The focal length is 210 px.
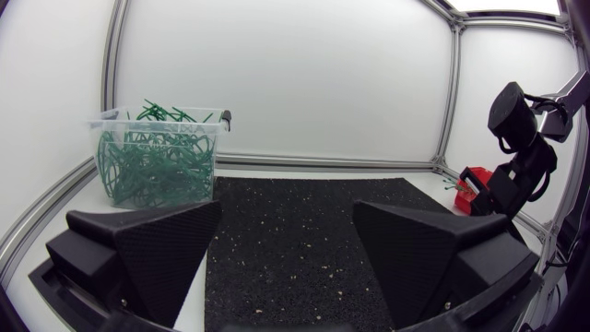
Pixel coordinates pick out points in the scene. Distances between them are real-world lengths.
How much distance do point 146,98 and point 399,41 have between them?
0.888 m

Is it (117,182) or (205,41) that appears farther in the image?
(205,41)

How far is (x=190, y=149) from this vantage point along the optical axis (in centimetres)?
30.0

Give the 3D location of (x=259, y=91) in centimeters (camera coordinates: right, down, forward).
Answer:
(-7.7, -16.9, 58.5)

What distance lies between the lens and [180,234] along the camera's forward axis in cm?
6.6

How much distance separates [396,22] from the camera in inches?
23.72

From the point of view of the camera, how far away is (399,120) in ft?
2.402

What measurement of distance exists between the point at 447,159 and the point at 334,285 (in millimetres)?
921

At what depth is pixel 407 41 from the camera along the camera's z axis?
2.086 feet

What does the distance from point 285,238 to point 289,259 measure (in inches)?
1.89

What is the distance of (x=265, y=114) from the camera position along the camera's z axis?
61.0 centimetres

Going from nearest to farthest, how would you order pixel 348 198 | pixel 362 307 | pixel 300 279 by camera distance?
pixel 362 307 → pixel 300 279 → pixel 348 198

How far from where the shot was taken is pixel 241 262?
25.3 cm

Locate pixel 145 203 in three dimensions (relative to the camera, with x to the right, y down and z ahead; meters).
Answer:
(-0.262, 0.098, 0.316)

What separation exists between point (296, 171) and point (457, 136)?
0.790 meters

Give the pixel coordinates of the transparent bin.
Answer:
(104,130)

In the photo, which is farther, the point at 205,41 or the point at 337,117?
the point at 337,117

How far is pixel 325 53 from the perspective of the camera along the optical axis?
590mm
